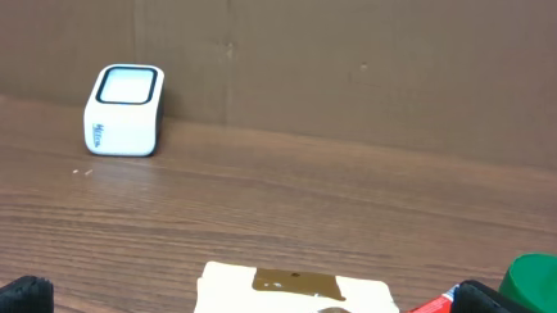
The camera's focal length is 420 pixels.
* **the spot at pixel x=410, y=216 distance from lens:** 46.5 cm
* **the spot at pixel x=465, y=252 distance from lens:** 41.8 cm
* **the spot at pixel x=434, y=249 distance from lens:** 41.5 cm
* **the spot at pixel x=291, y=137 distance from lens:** 62.6 cm
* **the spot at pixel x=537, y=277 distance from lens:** 26.5 cm
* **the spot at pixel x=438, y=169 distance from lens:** 57.0 cm
